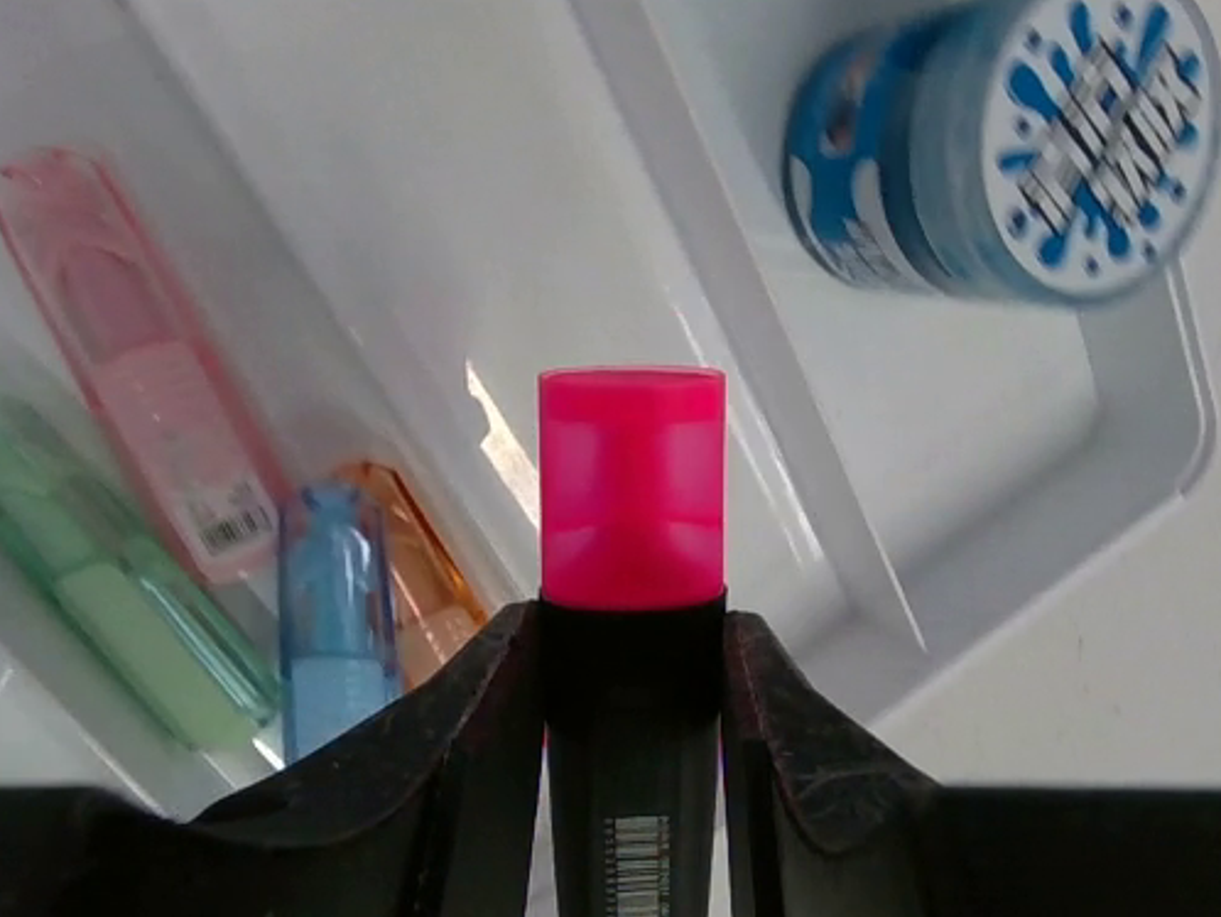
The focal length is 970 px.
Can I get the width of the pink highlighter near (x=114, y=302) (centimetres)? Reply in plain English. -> For the pink highlighter near (x=114, y=302), the width is 2.5 cm.
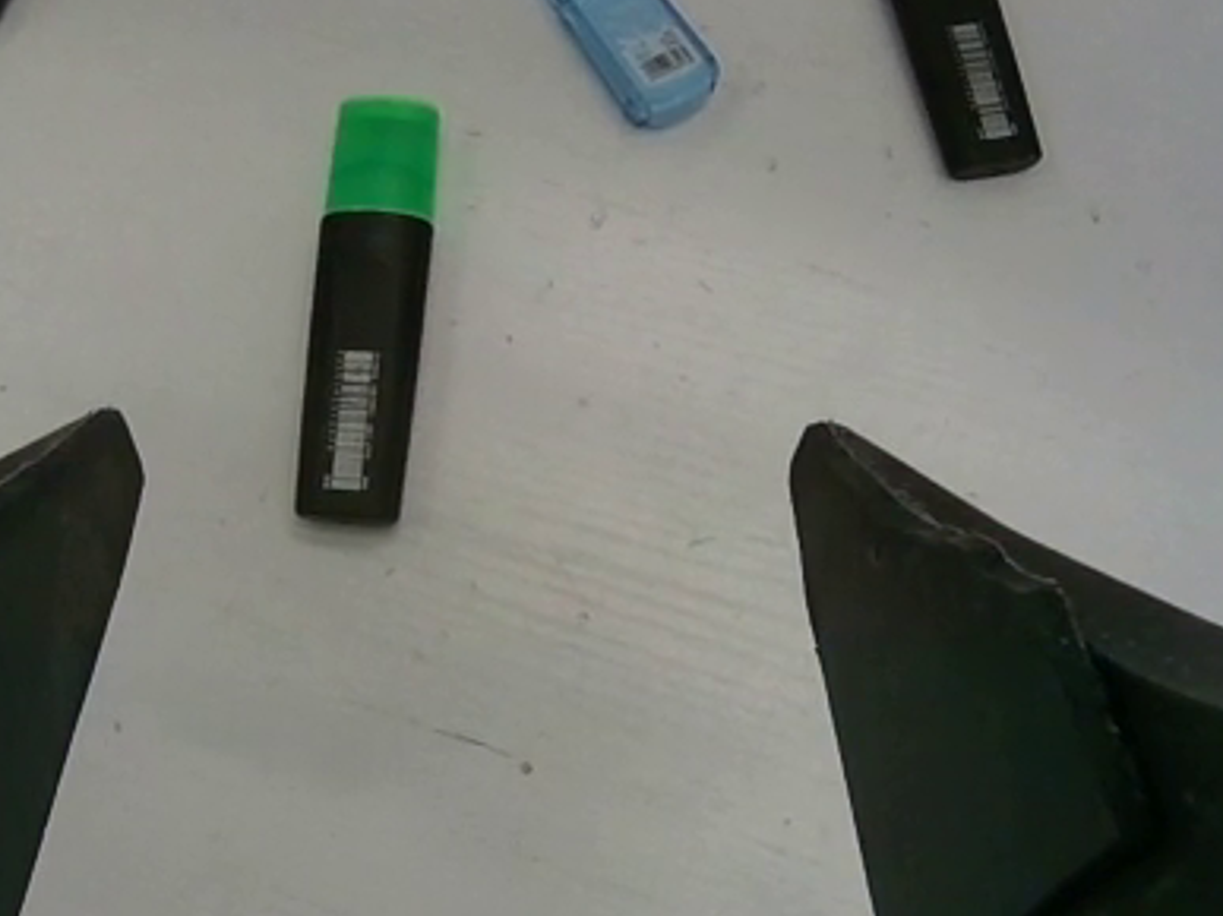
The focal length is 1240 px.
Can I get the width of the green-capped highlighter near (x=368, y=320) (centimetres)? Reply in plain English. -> For the green-capped highlighter near (x=368, y=320), the width is 2.5 cm.
